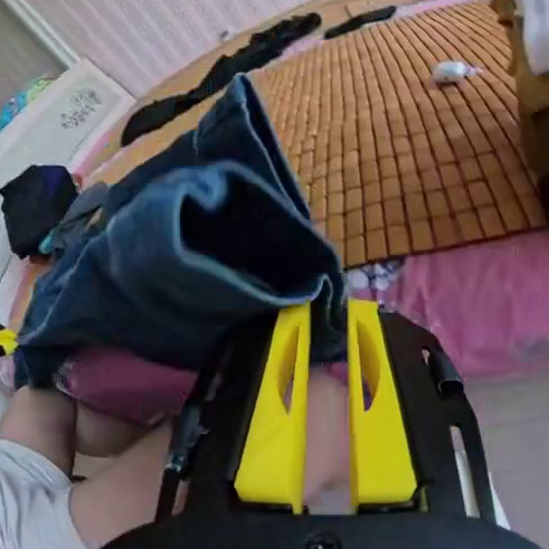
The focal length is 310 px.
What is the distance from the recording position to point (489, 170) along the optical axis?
26.6 cm

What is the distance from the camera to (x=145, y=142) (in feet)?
3.472

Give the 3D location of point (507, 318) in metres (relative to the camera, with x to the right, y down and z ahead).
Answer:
(0.191, 0.034, 0.211)

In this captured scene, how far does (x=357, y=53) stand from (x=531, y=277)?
0.635m

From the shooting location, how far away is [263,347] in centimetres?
9.4

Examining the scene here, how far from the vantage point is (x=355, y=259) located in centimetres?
30.3

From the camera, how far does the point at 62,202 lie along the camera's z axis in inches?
37.41

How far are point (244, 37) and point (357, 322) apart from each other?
180.1cm

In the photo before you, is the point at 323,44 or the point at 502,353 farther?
the point at 323,44

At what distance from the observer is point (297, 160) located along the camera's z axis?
1.474 ft

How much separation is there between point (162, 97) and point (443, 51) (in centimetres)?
142.7

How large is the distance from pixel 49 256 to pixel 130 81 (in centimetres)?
150.7

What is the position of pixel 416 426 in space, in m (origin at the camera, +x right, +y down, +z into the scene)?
(0.033, 0.036, 0.063)

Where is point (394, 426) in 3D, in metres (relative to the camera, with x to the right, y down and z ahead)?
(0.027, 0.036, 0.064)

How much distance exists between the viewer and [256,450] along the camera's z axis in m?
0.064

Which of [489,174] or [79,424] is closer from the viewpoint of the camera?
[489,174]

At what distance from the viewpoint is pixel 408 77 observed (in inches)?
17.26

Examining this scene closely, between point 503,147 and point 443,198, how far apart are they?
0.103 metres

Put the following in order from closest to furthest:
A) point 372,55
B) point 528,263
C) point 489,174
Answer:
point 528,263, point 489,174, point 372,55

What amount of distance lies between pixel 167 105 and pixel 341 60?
76.2 centimetres

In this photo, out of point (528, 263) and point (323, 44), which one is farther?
point (323, 44)

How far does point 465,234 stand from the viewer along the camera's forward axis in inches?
9.81

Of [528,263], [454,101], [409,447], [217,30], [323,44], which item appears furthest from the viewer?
[217,30]
